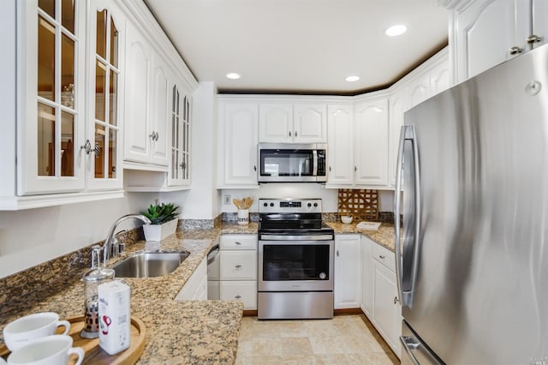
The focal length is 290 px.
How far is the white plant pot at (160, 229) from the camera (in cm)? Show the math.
Edge pixels: (143, 233), (177, 226)
Physical size ≈ 27.6 cm
Apparent size = √((177 − 143)² + (233 − 226)²) = 35 px
Depth = focal length × physical size ÷ apparent size = 290 × 27.6 ÷ 35 = 228.7 cm
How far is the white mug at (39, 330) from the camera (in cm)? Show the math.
Edge pixels: (4, 342), (68, 321)
Physical size ≈ 18.2 cm
Apparent size = √((68 − 4)² + (342 − 321)²) = 67 px
Depth = focal length × physical size ÷ apparent size = 290 × 18.2 ÷ 67 = 78.8 cm
